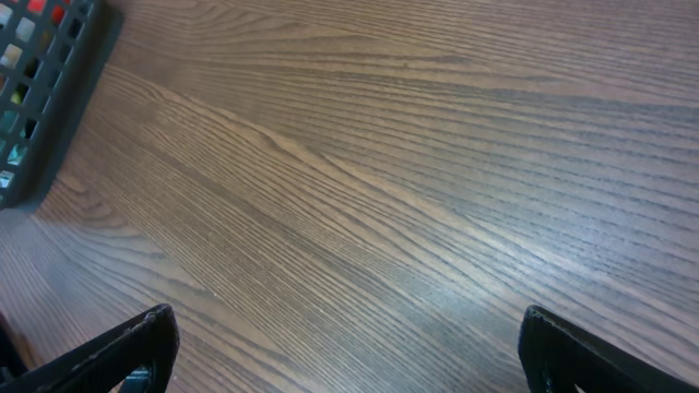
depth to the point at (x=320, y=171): 0.319 meters
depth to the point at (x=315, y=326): 0.283 meters
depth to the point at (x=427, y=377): 0.241 meters
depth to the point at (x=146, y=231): 0.390 meters
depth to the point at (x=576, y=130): 0.244 meters
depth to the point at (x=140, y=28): 0.507 meters
